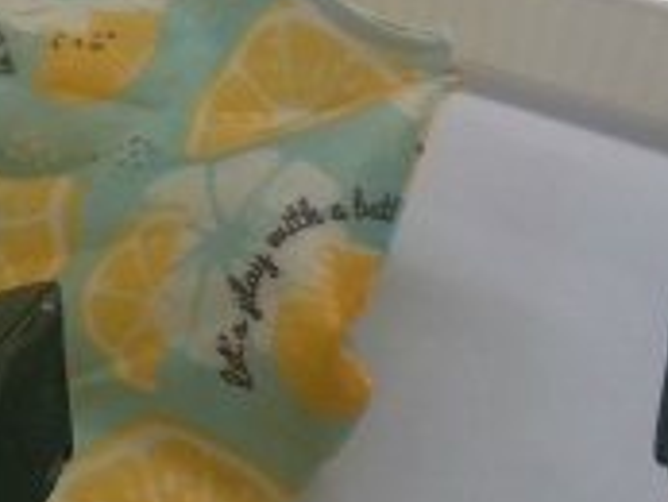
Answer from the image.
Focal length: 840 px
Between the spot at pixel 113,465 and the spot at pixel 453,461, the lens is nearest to the spot at pixel 113,465.
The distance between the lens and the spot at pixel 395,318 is 21.3 cm.
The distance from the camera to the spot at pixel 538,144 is 24.7 cm.
